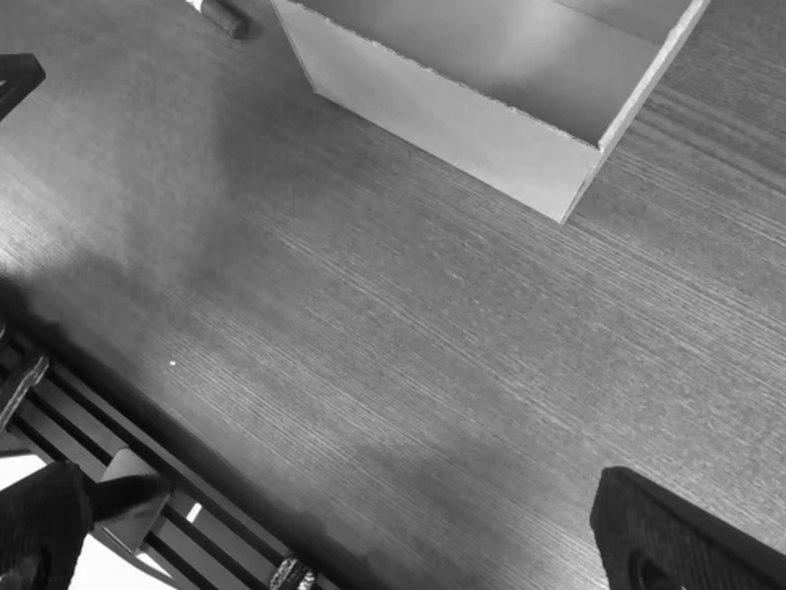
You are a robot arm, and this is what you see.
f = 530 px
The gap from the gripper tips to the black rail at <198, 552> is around 276 millimetres.
